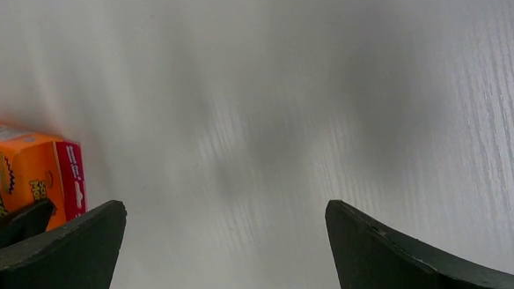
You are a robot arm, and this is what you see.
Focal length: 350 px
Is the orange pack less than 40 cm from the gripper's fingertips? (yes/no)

yes

